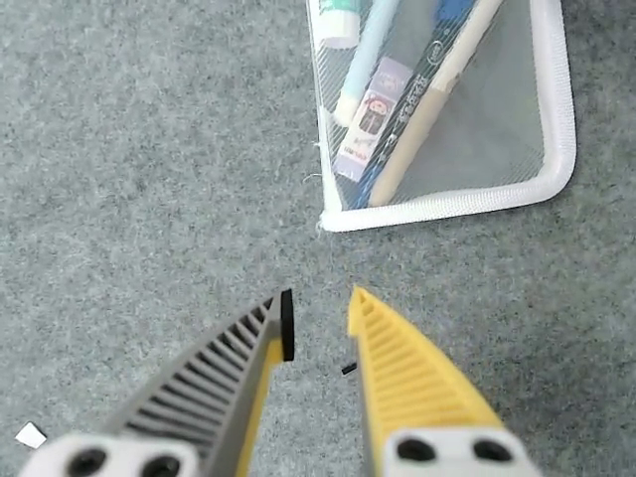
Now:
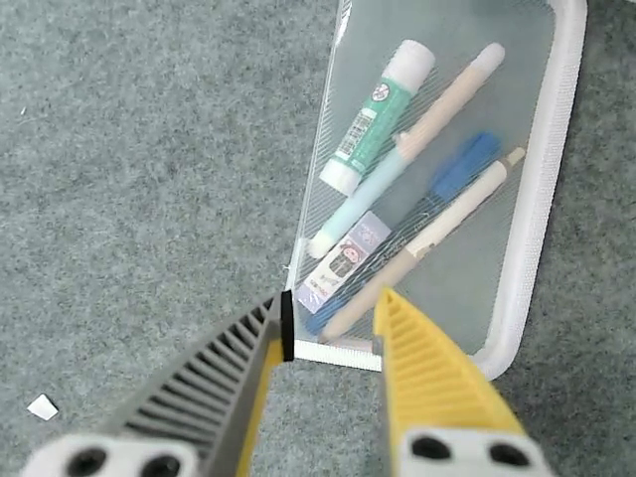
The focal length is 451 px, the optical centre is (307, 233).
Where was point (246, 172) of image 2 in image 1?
[216, 183]
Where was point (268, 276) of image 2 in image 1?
[247, 287]
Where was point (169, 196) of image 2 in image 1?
[140, 213]
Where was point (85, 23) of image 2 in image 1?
[42, 44]
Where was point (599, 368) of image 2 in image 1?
[590, 357]
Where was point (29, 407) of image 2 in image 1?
[17, 437]
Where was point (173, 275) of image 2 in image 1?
[151, 293]
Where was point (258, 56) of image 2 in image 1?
[219, 64]
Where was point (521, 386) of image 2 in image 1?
[513, 379]
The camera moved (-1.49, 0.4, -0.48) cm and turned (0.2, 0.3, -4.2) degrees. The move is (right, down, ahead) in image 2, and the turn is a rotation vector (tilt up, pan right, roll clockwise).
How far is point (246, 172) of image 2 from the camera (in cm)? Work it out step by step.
Match in image 1: (216, 183)
Lens distortion: small
Without the rotation = (216, 183) rotated by (-0.2, -0.3, 4.2) degrees = (217, 178)
Shift in x = 217 - 246 = -29 px
Pixels from centre = 217 - 307 = -90 px
Depth = (focal length * move right - pixels from centre * move ahead) / shift = (451 * (-1.49) - (-90) * (-0.48)) / (-29) = (-671.99 - 43.2) / (-29) = -715.19 / (-29) = 24.7 cm
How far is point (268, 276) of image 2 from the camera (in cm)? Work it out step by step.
Match in image 1: (247, 287)
Lens distortion: small
Without the rotation = (247, 287) rotated by (-0.2, -0.3, 4.2) degrees = (241, 284)
Shift in x = 241 - 268 = -27 px
Pixels from centre = 241 - 307 = -66 px
Depth = (focal length * move right - pixels from centre * move ahead) / shift = (451 * (-1.49) - (-66) * (-0.48)) / (-27) = (-671.99 - 31.68) / (-27) = -703.67 / (-27) = 26.1 cm
